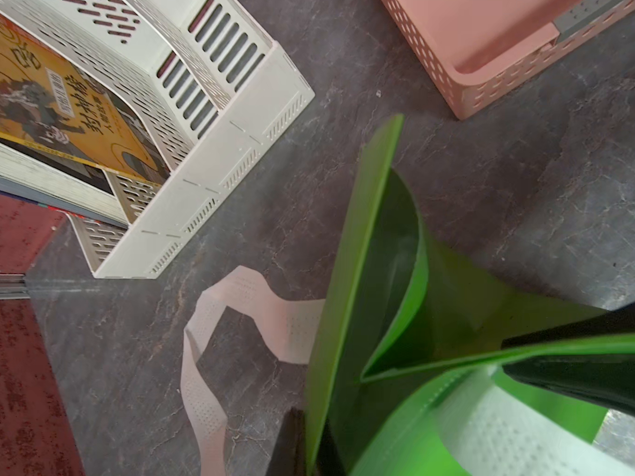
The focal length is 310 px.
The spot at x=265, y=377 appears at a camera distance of 0.361 m.
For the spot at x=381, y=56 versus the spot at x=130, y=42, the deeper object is the spot at x=130, y=42.
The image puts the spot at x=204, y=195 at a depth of 0.381 m.
